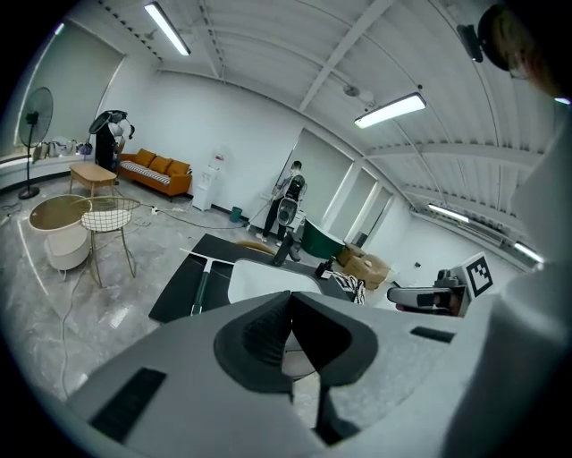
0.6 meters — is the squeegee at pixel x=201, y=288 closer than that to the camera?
Yep
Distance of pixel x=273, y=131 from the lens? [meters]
2.44 meters.
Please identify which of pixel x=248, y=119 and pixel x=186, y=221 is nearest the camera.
Pixel x=186, y=221 is nearer.
